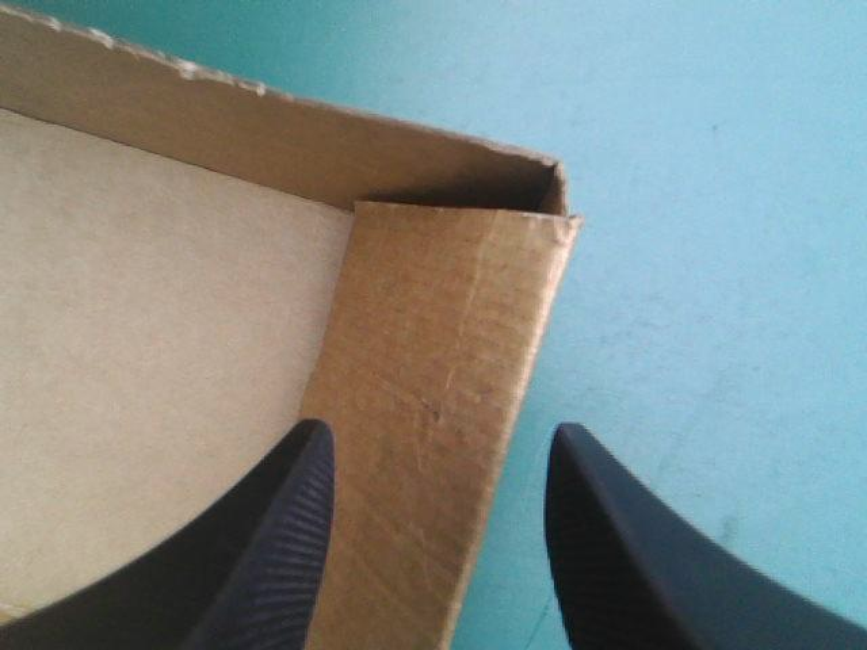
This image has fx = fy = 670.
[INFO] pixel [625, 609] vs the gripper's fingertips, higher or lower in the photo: lower
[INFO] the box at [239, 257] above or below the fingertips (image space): above
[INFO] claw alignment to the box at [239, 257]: 7cm to the left and 0cm up
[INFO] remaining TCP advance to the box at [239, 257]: 12cm
